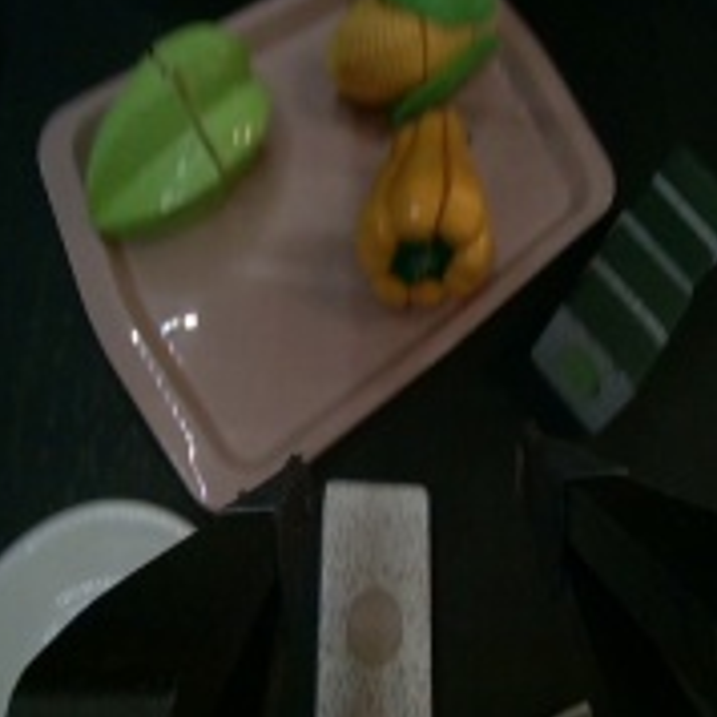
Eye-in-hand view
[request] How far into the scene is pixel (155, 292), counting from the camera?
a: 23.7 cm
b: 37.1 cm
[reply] a: 23.7 cm
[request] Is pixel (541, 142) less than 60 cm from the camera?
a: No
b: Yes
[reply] b: Yes
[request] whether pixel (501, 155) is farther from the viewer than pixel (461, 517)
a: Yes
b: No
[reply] a: Yes
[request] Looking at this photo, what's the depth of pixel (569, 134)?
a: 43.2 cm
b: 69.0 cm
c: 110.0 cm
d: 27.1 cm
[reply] d: 27.1 cm
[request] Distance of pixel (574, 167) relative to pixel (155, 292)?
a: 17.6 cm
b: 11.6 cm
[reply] a: 17.6 cm
